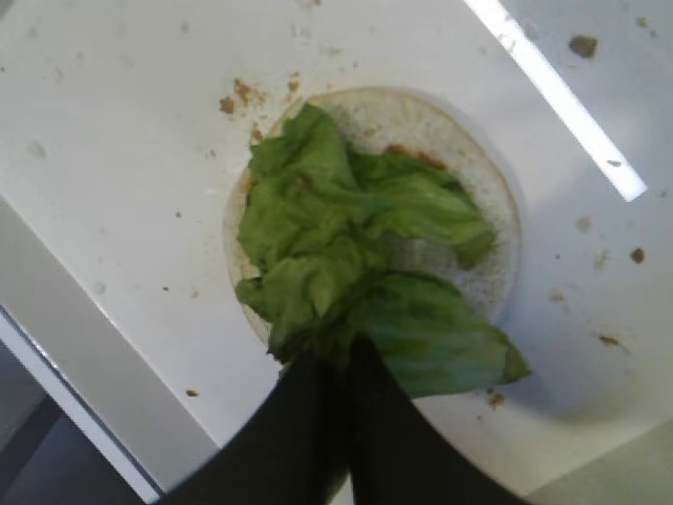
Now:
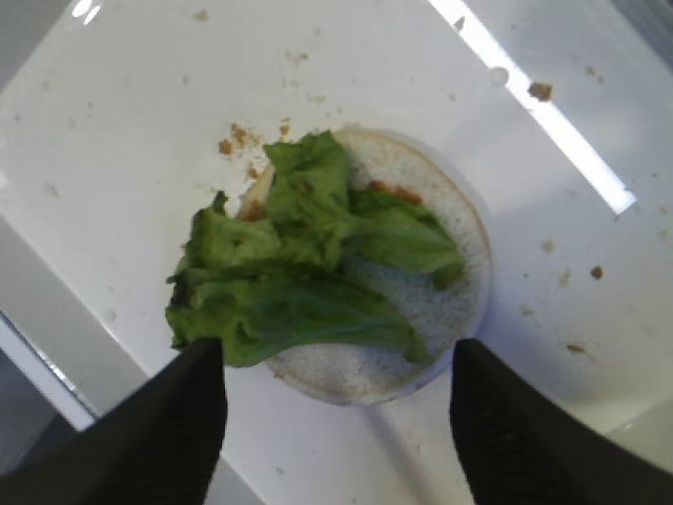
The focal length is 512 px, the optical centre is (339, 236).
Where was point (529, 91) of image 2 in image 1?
[571, 45]
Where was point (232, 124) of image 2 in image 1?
[236, 80]
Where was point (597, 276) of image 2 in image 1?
[638, 259]
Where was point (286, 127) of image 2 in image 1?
[295, 83]
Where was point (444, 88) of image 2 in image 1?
[475, 42]
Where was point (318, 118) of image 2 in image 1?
[331, 73]
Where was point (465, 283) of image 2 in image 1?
[491, 263]
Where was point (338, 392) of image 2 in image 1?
hidden
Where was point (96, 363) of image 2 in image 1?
[82, 339]
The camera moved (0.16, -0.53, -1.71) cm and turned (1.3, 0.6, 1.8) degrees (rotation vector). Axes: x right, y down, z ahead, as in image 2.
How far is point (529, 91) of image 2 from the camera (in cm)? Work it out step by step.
In image 1: (571, 45)
Lens distortion: small
Corrected for the turn = (571, 45) rotated by (-1.3, -0.6, -1.8) degrees = (557, 52)
Shift in y = 52 - 91 = -39 px
Pixels from centre = 52 - 236 = -184 px
Depth = (focal length × move down - pixels from centre × move ahead) / shift = (512 × (-0.53) - (-184) × (-1.71)) / (-39) = (-271.36 - 314.64) / (-39) = -586 / (-39) = 15.0 cm
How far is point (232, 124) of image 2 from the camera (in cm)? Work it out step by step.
In image 1: (236, 80)
Lens distortion: small
Corrected for the turn = (236, 80) rotated by (-1.3, -0.6, -1.8) degrees = (226, 96)
Shift in y = 96 - 124 = -28 px
Pixels from centre = 96 - 236 = -140 px
Depth = (focal length × move down - pixels from centre × move ahead) / shift = (512 × (-0.53) - (-140) × (-1.71)) / (-28) = (-271.36 - 239.4) / (-28) = -510.76 / (-28) = 18.2 cm
